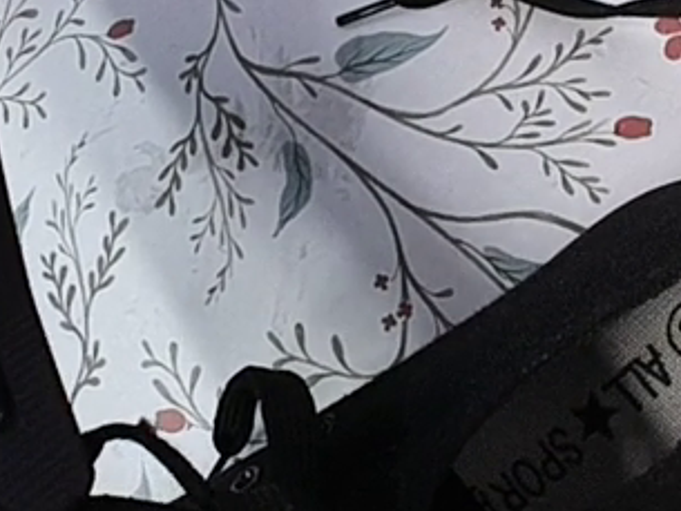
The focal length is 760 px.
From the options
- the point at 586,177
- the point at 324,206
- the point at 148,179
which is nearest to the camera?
the point at 586,177

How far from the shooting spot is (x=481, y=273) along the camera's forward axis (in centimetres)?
18.5

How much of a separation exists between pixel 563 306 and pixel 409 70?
4.07 inches

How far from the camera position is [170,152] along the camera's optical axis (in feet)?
0.744

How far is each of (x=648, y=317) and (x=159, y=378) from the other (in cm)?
13.4

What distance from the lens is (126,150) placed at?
9.21 inches

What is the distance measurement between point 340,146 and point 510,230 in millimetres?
53

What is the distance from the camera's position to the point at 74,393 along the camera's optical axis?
22.3 centimetres

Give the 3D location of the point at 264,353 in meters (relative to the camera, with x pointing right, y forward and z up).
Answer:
(-0.020, 0.203, -0.026)

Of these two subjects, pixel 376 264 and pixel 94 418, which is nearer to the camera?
pixel 376 264

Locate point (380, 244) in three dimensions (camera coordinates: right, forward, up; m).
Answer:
(0.010, 0.197, 0.003)

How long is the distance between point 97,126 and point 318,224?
0.090 metres

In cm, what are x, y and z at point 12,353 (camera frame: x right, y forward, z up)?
(-5.0, 10.8, -1.5)

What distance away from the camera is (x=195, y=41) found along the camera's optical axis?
232mm

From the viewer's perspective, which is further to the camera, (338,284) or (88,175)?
(88,175)

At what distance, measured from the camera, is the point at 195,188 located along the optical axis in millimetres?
221

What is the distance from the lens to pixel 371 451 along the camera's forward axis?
122 millimetres

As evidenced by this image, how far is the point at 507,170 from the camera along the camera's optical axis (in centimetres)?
18.8

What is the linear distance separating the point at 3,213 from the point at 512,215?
4.72 inches

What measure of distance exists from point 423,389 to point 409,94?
100 millimetres

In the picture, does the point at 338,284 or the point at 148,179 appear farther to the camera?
the point at 148,179

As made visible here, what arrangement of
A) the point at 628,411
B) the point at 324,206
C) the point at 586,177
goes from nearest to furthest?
the point at 628,411 < the point at 586,177 < the point at 324,206

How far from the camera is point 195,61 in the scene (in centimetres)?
23.1
